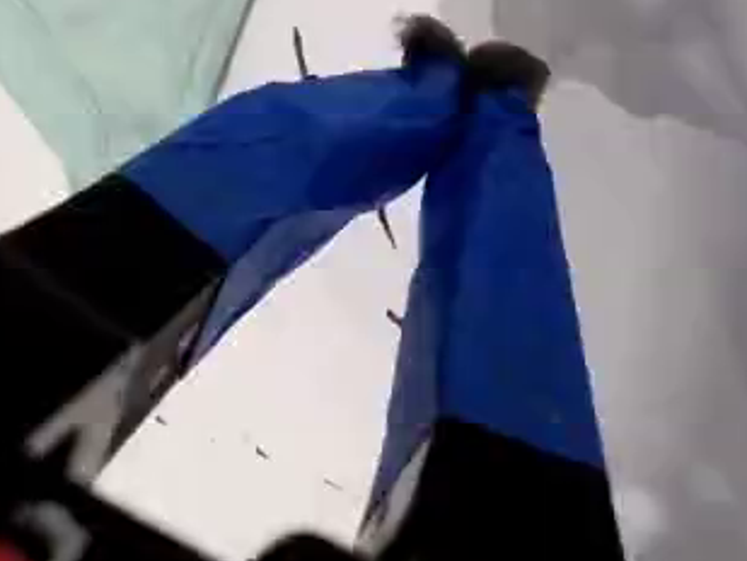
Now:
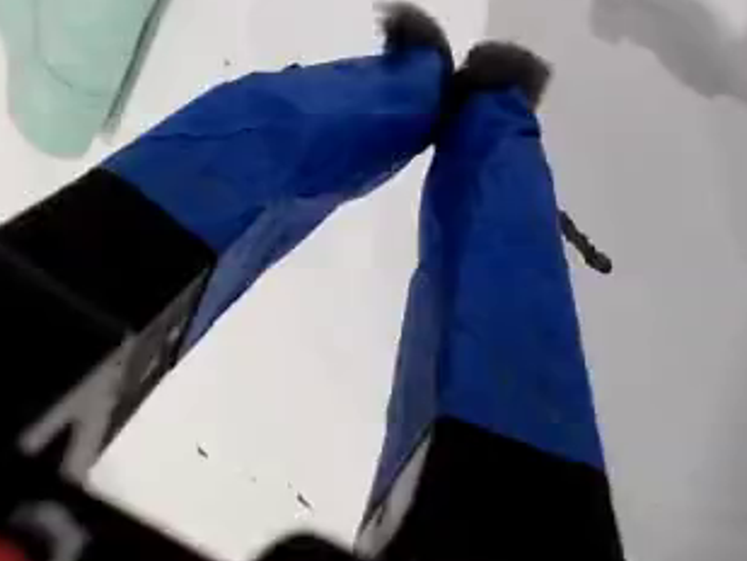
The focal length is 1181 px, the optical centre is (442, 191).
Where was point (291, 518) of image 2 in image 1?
[250, 470]
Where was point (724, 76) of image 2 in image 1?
out of view
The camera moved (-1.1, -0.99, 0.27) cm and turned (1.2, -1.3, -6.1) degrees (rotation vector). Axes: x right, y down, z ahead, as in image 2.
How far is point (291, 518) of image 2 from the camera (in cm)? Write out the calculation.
In image 1: (250, 470)
Lens distortion: small
With the camera's turn undone = (250, 470) rotated by (-1.2, 1.3, 6.1) degrees = (247, 474)
Parallax in x = 247 - 291 = -44 px
Pixels from centre = 247 - 442 = -195 px
Depth = (focal length * move right - pixels from centre * move ahead) / parallax = (1181 * (-1.1) - (-195) * 0.27) / (-44) = (-1299.1 - (-52.65)) / (-44) = -1246.45 / (-44) = 28.3 cm
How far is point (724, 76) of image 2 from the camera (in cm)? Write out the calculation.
In image 1: out of view, so can't triangulate
Estimated depth: about 18.0 cm
